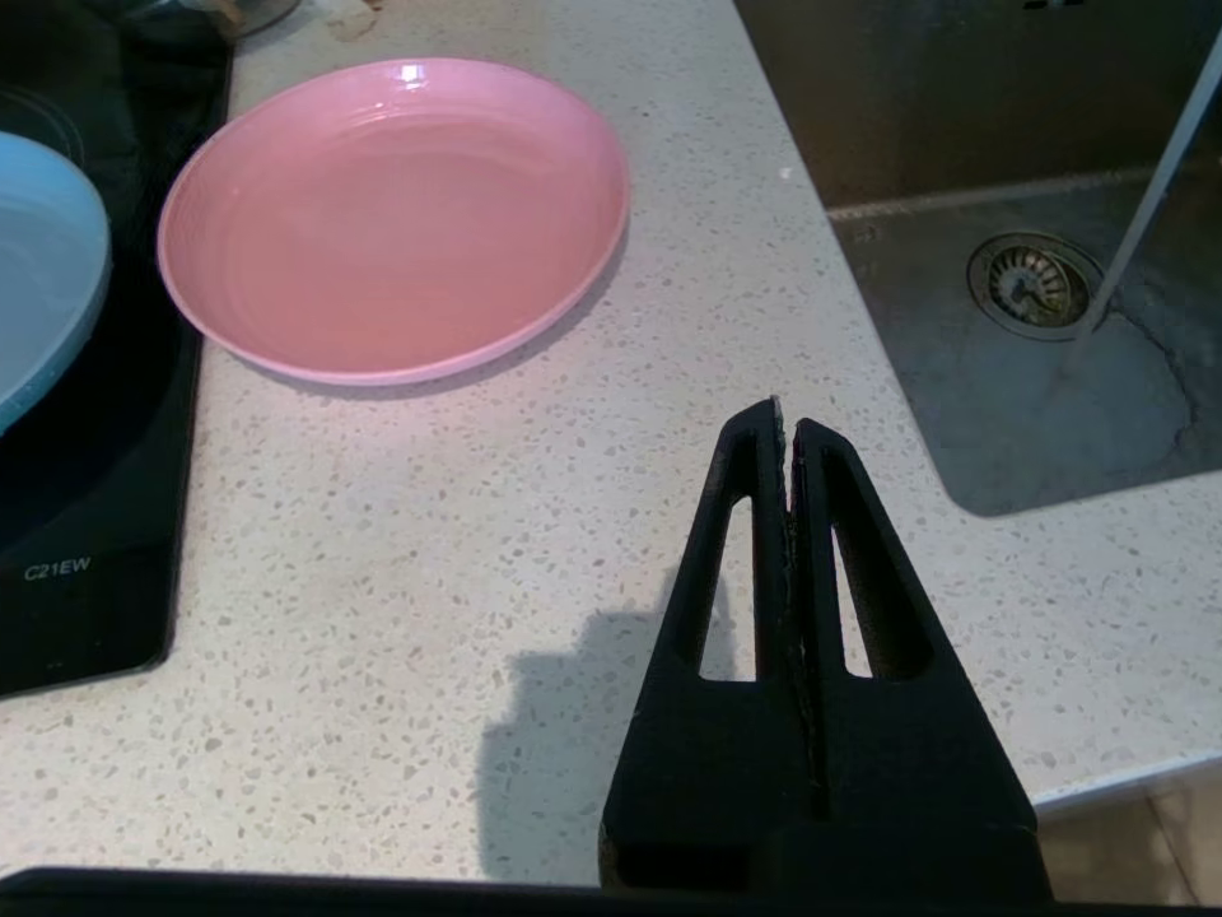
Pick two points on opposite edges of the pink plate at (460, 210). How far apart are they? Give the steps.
Physical size ~ 19.0 cm
Endpoints: (161, 263), (627, 181)
Size in pixels = sqrt((627 - 161)**2 + (263 - 181)**2) = 473 px
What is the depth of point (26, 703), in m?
0.261
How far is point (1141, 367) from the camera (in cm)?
61.6
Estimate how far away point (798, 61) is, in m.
0.583
